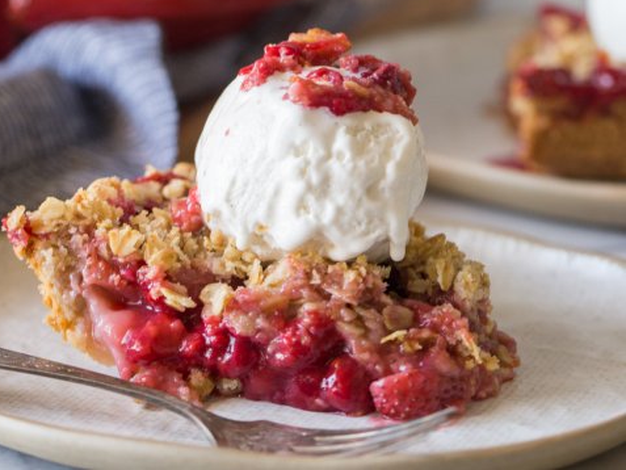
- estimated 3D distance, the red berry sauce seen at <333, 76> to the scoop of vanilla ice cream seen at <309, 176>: 2.5 centimetres.
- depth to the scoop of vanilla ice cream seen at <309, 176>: 49.7 centimetres.
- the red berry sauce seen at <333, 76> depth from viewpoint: 50.3 centimetres.
